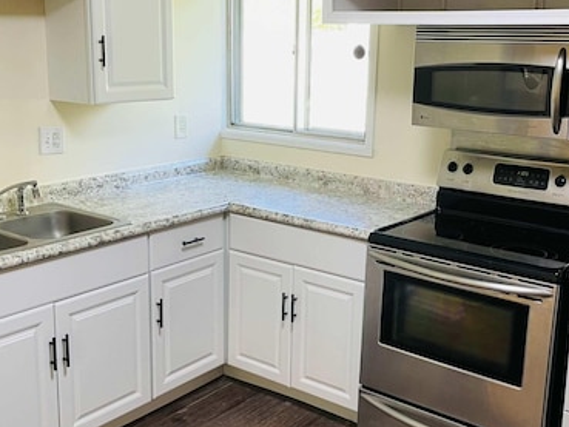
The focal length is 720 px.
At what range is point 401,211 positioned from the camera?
3.12 metres

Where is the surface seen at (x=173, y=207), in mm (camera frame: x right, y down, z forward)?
(-478, -27, 3106)

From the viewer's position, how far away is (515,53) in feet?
8.45

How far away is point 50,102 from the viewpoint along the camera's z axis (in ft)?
10.2

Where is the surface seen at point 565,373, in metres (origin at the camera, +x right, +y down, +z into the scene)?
(0.94, 0.54, 2.40)

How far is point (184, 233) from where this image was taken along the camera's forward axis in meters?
3.05

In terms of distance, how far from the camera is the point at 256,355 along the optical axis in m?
3.26

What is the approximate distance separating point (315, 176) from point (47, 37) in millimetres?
1405

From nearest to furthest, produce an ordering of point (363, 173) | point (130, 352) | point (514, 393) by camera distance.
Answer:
point (514, 393) → point (130, 352) → point (363, 173)

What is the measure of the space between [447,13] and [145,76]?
133 centimetres

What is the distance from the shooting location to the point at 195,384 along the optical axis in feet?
11.0

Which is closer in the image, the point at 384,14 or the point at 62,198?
the point at 384,14

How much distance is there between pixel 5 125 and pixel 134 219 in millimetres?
670

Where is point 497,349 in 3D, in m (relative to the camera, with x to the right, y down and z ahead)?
(0.73, 0.47, 2.46)

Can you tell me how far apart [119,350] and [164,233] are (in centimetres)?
49

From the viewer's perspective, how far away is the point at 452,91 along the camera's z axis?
9.10 feet

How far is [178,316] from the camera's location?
3.09 meters

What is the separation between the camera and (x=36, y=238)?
2.98 meters

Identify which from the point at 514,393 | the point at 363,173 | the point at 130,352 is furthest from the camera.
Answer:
the point at 363,173

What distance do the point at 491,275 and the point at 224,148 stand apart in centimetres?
197

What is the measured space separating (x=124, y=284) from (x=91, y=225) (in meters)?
0.31

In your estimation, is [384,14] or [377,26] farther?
[377,26]
